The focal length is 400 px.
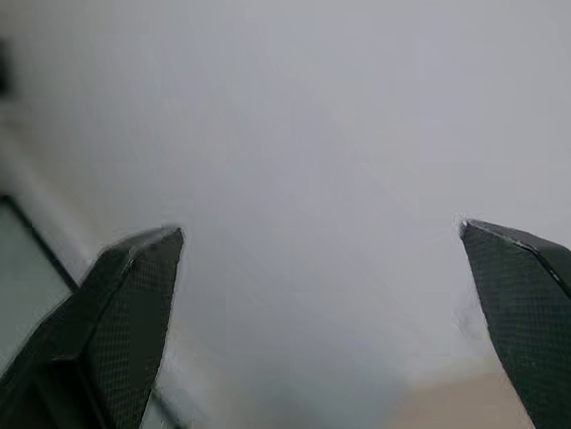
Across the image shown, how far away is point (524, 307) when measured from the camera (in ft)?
0.259

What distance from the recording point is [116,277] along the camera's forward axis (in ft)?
0.226

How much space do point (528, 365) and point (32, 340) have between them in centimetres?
9.0

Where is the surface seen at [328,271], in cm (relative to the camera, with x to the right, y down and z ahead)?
(9.5, 12.5, 88.1)

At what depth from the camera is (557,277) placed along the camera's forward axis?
0.069m

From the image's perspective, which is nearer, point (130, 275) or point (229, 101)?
point (130, 275)

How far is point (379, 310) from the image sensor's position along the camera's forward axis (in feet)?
2.720

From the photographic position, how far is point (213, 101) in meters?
0.903

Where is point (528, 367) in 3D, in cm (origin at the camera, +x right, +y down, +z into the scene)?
(4.9, 3.1, 8.0)

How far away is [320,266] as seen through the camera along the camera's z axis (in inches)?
35.02

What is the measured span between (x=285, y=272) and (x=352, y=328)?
8.13 inches

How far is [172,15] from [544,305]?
97.2 centimetres

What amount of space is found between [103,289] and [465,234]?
9.1cm

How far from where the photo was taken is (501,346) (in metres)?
0.092

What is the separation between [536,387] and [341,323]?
86.6cm

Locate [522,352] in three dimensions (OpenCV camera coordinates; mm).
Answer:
(49, 29, 81)

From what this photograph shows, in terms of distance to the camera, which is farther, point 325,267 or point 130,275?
point 325,267

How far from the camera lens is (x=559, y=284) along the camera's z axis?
0.069 meters

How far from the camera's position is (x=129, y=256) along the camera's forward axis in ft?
0.242

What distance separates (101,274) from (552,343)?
0.269 ft
